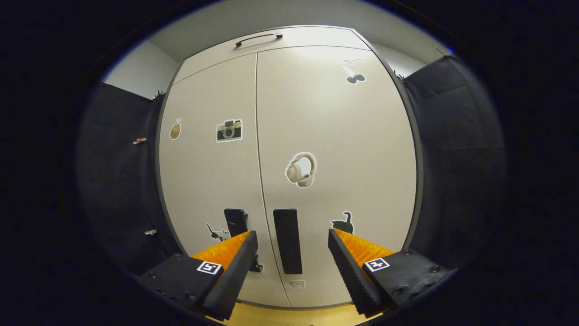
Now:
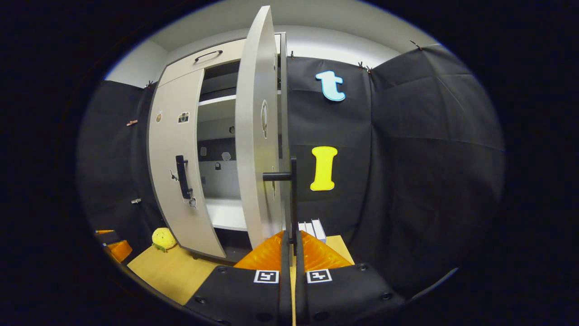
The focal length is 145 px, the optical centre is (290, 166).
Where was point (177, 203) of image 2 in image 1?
hidden
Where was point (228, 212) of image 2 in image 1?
hidden
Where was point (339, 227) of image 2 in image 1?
hidden
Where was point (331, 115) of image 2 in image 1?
hidden
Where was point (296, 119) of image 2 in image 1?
hidden
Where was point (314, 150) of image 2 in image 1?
hidden
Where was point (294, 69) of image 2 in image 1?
hidden
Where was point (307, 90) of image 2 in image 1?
hidden
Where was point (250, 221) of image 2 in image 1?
moved
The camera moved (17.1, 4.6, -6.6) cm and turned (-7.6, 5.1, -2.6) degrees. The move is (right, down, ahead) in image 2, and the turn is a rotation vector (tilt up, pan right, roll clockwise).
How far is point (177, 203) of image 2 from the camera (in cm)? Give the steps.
Match in image 1: hidden, so can't triangulate
Estimated depth ≈ 35.0 cm
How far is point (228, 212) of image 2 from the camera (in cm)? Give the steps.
Match in image 1: hidden, so can't triangulate
Estimated depth ≈ 47.5 cm
